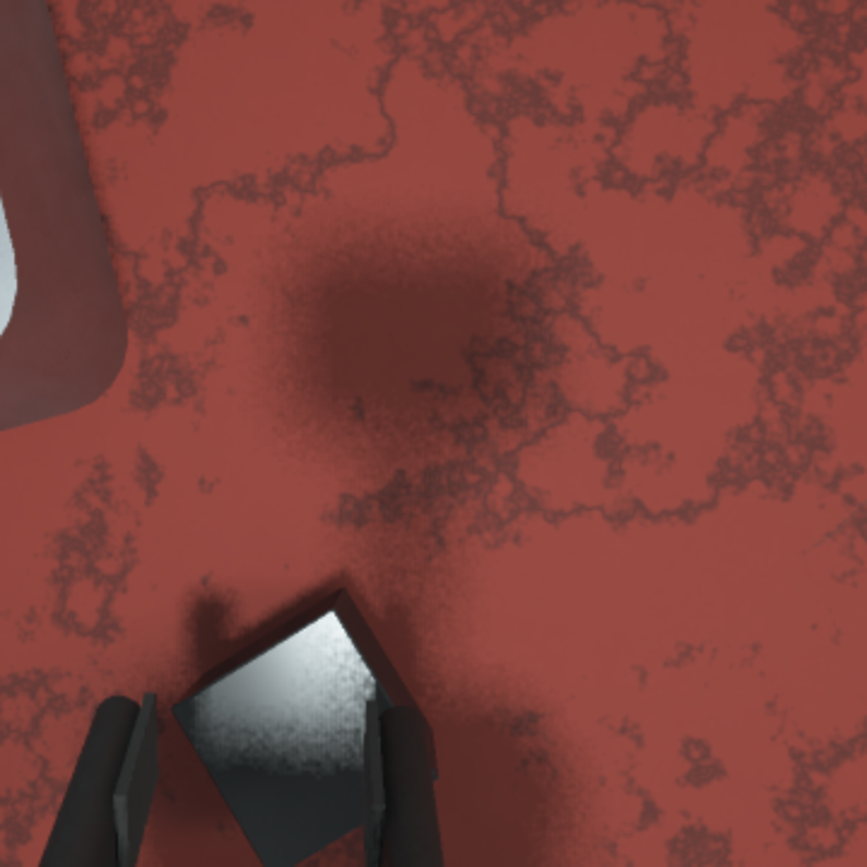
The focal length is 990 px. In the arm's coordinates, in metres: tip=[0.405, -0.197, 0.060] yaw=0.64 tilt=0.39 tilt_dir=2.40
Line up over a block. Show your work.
Block: at (295, 728)
Spot straight below the gripper: (282, 696)
Offset right in the picture: about 0.003 m
Offset up in the picture: about -0.006 m
Picture right, in the arm's axes = (cos(yaw), sin(yaw)) = (cos(0.64), sin(0.64)) = (0.802, 0.597)
Picture up, in the arm's axes = (-sin(yaw), cos(yaw)) = (-0.597, 0.802)
Move = offset right * picture right + offset up * picture up = 0.003 * (0.802, 0.597) + (-0.006) * (-0.597, 0.802) = (0.006, -0.003) m
New position = tip + move = (0.405, -0.197) + (0.006, -0.003) = (0.411, -0.200) m
Length of the move = sqrt(0.006^2 + (-0.003)^2) = 0.007 m
Lined up to begin with (within 0.02 m)? 0.007 < 0.02, so yes
